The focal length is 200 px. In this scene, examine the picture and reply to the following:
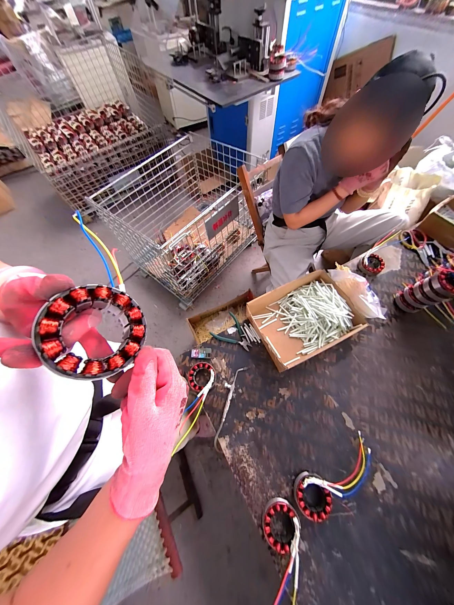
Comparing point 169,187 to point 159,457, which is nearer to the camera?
point 159,457

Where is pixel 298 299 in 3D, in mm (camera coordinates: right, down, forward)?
(256, -11, 727)

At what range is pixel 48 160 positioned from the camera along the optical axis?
1595mm

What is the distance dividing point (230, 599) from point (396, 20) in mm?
2934

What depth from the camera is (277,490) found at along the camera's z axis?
21.10 inches

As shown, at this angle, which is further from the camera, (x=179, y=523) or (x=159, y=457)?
(x=179, y=523)

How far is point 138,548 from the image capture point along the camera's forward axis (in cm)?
61.7

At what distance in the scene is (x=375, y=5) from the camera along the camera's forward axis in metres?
1.227

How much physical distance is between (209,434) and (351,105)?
53.77 inches

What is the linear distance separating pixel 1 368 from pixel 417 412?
92.9 centimetres

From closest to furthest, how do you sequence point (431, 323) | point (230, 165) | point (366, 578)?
point (366, 578) → point (431, 323) → point (230, 165)

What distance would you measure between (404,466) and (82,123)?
295.6 centimetres

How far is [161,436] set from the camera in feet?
0.622

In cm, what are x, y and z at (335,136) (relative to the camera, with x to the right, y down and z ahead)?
(33.7, -51.8, 62.8)

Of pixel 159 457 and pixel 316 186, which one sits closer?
pixel 159 457

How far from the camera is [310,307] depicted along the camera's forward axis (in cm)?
69.5

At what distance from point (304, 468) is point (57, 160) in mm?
2428

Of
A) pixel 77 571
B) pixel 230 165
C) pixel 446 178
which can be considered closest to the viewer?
pixel 77 571

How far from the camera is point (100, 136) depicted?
1.728 meters

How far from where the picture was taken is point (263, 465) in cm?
56.0

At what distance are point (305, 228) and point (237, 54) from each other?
1179 millimetres

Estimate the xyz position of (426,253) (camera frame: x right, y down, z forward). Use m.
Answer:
(0.825, -0.203, 0.834)

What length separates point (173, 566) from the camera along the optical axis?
591 mm
